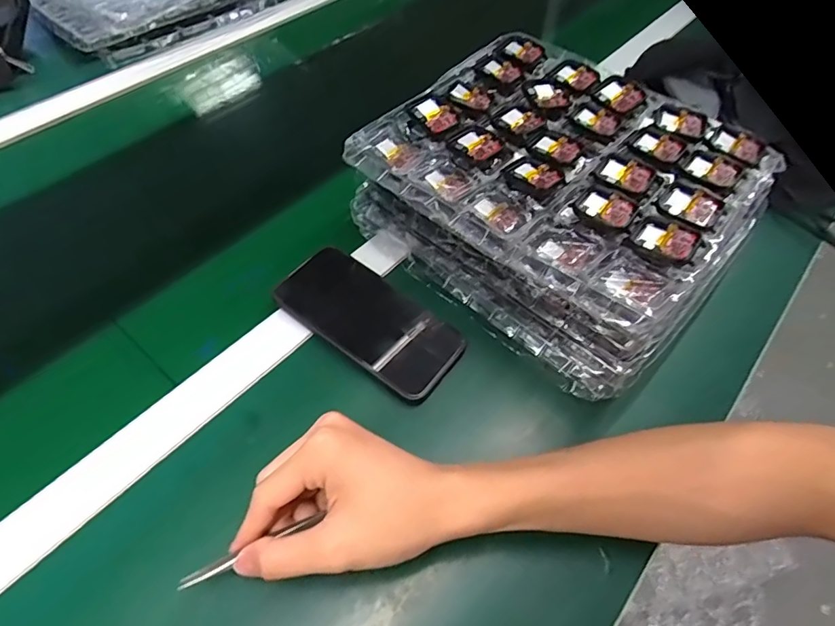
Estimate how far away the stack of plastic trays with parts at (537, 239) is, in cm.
45.3
